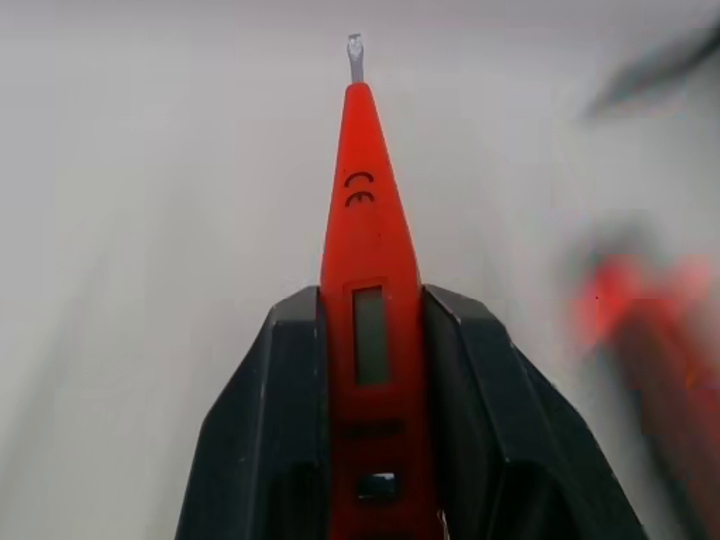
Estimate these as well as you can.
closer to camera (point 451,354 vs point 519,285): Point 451,354
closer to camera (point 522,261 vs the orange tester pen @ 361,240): The orange tester pen @ 361,240
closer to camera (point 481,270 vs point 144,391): Point 144,391
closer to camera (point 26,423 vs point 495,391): Point 495,391
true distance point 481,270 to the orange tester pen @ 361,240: 9.3 cm
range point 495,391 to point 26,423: 12.0 cm
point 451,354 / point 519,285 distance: 10.6 cm
